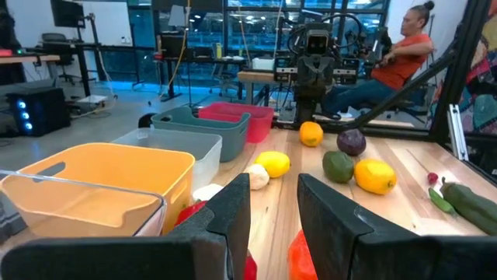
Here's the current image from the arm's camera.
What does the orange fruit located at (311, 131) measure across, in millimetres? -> 57 mm.
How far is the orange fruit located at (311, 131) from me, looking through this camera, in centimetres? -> 62.1 cm.
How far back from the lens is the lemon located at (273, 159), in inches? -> 18.4 in.
